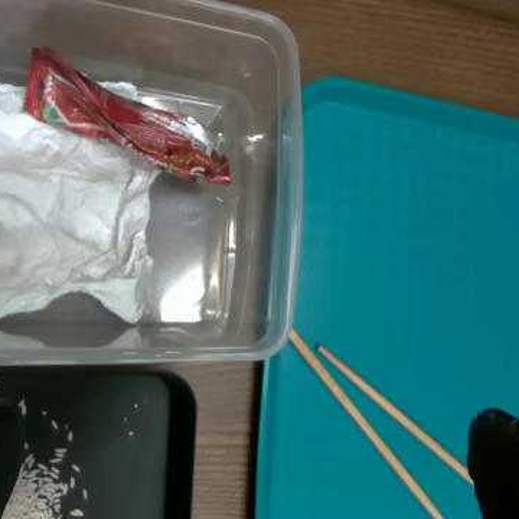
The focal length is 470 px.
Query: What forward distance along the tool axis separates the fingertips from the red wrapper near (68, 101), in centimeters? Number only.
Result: 22.5
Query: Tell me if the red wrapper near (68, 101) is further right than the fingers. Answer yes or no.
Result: No
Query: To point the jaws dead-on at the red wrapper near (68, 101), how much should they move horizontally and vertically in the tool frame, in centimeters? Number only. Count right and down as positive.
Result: [-10.9, -3.5]
